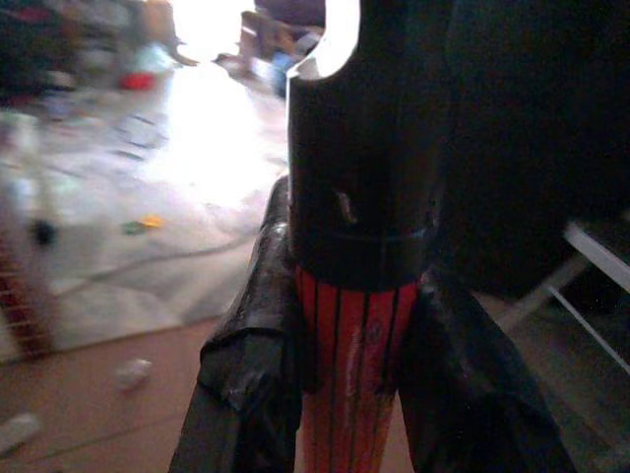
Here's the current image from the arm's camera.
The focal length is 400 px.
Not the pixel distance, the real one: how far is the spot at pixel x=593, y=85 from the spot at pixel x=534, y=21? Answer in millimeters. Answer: 207 millimeters
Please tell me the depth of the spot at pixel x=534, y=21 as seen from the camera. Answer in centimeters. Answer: 87 centimeters
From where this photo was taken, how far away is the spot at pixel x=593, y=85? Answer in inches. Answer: 36 inches
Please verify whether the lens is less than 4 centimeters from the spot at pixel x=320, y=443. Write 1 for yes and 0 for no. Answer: 0
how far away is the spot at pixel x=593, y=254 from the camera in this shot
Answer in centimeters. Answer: 87 centimeters
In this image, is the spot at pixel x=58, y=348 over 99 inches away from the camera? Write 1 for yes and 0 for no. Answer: 0
